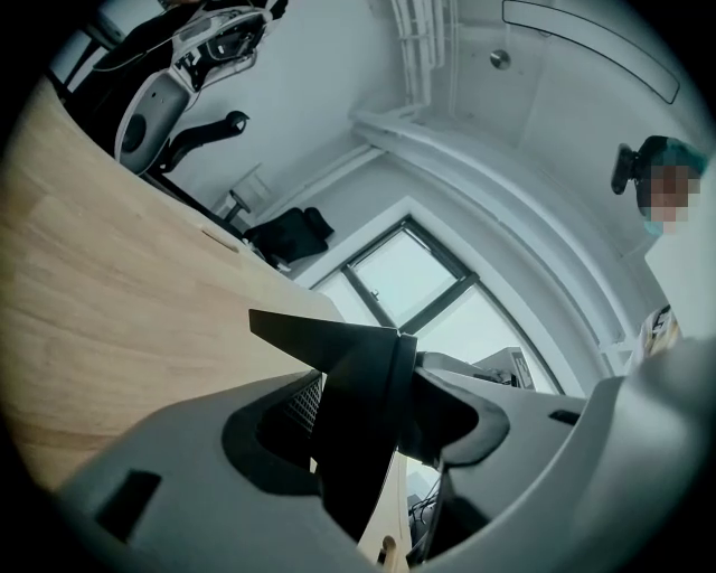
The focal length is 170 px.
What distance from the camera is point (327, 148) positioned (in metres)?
1.582

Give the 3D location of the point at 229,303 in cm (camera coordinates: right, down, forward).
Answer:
(-22.8, 3.0, 25.0)

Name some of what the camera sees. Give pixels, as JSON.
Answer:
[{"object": "telephone", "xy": [336, 346]}]

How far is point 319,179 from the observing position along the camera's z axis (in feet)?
4.943

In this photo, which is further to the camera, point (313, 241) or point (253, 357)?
point (313, 241)

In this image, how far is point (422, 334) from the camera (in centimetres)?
133.9

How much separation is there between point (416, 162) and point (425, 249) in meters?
0.787

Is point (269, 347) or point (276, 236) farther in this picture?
point (276, 236)

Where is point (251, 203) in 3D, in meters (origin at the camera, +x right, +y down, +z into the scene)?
(-1.196, -0.908, 1.538)

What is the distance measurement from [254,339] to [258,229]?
1.230 metres

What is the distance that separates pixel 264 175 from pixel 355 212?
3.438 feet

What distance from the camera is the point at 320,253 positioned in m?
1.435

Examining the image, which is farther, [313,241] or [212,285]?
[313,241]

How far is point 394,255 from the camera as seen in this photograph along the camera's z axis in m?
1.632

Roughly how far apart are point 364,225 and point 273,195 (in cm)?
113.7

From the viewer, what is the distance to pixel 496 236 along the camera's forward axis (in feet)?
3.600

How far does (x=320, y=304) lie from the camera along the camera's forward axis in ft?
2.356

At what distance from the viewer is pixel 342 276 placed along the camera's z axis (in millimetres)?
1668
